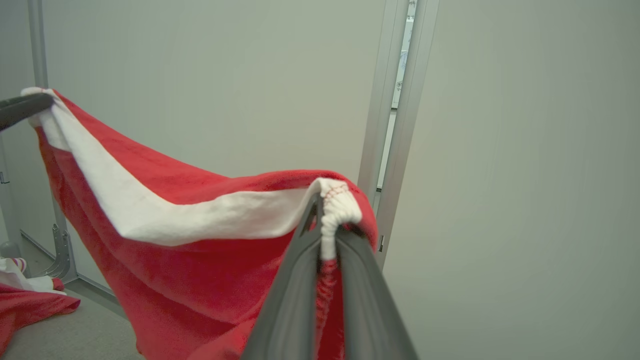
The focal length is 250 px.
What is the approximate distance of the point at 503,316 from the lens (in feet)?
1.399

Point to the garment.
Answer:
(174, 279)

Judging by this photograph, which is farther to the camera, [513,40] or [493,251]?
[493,251]

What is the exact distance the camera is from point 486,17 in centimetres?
34.1

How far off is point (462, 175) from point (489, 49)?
191 millimetres

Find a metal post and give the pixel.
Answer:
[410, 99]

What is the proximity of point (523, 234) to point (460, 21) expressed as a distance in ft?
1.136

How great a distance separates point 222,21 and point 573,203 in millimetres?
672

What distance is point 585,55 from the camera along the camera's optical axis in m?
0.316

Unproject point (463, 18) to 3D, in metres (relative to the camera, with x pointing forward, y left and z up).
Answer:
(0.350, -0.210, 0.235)

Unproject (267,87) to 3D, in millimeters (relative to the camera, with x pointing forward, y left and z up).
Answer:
(465, 99, 175)

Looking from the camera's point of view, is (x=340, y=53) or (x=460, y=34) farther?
(x=340, y=53)

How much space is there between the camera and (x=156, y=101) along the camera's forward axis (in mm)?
555

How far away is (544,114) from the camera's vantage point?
1.138 feet

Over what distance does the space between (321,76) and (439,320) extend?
0.505 meters

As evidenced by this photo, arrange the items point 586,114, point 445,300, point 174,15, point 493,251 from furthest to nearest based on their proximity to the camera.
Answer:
point 174,15 → point 445,300 → point 493,251 → point 586,114

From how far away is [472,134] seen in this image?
38.2 centimetres

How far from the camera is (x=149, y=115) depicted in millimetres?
564

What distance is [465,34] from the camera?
35.4cm
